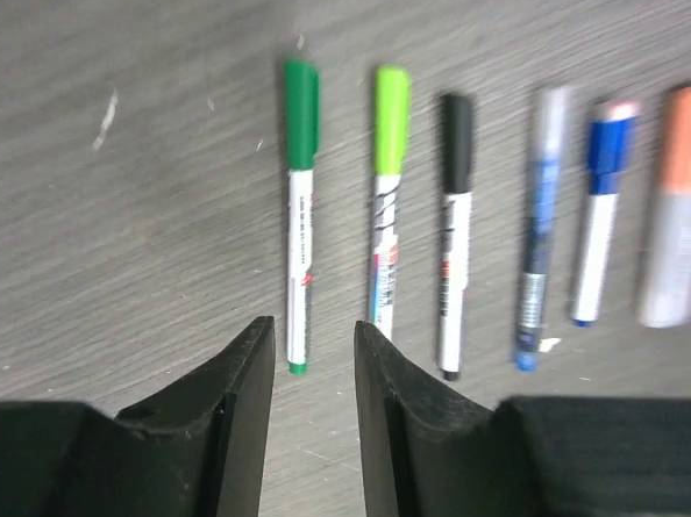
Left or right: which way must the jaws travel to line up with the green pen cap near (392,80)?
Answer:
Right, no doubt.
how much distance between gripper fingers and the orange highlighter
Report lengths in mm.
Answer:
Close to 192 mm.
how much further forward from the fingertips to the green pen cap near (392,80)
Report lengths in mm.
Answer:
The green pen cap near (392,80): 89 mm.
